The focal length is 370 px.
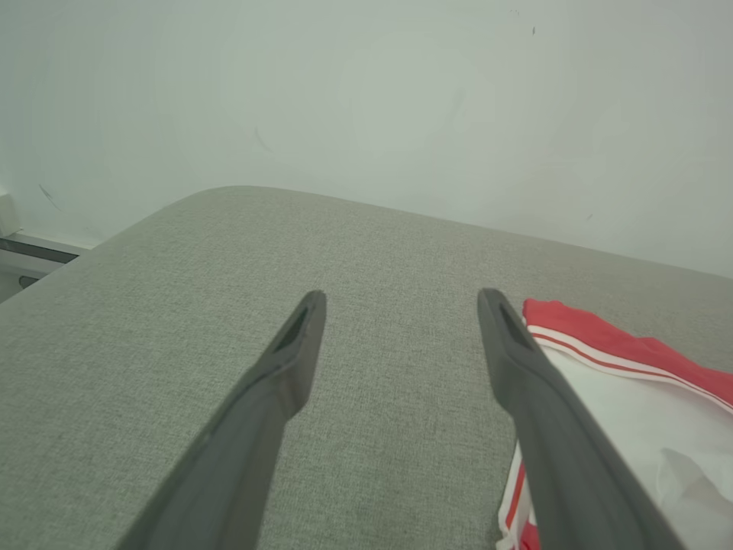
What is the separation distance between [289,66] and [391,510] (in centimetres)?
61.1

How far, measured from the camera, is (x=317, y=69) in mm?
578

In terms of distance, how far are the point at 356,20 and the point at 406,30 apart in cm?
7.4

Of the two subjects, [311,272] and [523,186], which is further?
[523,186]

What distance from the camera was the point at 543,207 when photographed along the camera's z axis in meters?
0.61

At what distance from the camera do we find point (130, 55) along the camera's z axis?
24.46 inches

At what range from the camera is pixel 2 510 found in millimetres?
165

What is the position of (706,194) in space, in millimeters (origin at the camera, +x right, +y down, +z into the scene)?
(556, -134, 547)

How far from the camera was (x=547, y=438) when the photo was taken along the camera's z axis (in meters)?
0.06

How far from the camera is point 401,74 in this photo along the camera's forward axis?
559 mm

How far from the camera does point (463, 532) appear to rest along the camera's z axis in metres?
0.17

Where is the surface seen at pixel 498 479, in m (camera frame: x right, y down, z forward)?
(0.071, 0.110, 0.186)

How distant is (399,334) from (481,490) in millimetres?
113

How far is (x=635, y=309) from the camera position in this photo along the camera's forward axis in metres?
0.32

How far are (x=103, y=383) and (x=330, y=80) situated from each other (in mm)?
521

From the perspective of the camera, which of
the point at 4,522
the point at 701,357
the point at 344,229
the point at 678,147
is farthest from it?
the point at 678,147

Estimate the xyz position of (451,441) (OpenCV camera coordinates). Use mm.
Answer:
(49, 95, 202)

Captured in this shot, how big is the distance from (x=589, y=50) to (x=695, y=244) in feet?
1.24

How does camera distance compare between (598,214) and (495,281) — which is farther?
(598,214)

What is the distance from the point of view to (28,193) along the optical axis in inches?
31.24

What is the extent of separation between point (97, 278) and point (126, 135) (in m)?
0.50

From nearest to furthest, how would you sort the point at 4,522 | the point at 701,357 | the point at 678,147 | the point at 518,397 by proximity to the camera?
1. the point at 518,397
2. the point at 4,522
3. the point at 701,357
4. the point at 678,147
